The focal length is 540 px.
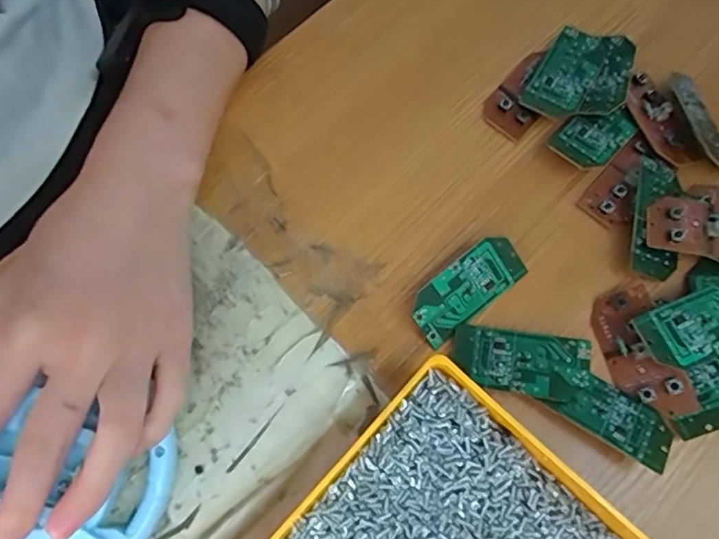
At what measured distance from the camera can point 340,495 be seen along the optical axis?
213mm

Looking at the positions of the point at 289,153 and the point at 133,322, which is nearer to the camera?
the point at 133,322

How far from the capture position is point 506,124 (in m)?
0.290

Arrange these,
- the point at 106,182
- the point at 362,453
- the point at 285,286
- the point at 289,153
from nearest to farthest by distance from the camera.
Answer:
the point at 362,453, the point at 106,182, the point at 285,286, the point at 289,153

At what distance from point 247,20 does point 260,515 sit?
237 millimetres

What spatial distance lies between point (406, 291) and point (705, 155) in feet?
0.569

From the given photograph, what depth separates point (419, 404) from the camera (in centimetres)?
21.7

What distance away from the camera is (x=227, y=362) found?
0.257 meters

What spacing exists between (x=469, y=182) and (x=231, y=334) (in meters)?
0.147

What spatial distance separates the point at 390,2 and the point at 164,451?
288 mm

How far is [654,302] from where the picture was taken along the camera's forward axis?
0.814ft

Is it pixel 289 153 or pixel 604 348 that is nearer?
pixel 604 348

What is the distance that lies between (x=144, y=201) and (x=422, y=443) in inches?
6.27

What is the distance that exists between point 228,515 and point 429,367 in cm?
10.9

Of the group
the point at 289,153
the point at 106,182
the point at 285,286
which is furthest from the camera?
the point at 289,153

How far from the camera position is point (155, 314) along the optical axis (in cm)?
23.4

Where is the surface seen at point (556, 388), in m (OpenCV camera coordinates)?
(0.088, 0.053, 0.238)

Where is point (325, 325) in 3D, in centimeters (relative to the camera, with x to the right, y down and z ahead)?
(-1.6, 2.7, 26.1)

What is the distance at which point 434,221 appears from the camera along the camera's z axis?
0.283 metres

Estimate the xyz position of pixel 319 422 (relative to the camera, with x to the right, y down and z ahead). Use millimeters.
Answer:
(-18, 70, 247)

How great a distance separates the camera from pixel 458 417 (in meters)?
0.215

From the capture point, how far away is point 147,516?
8.93 inches
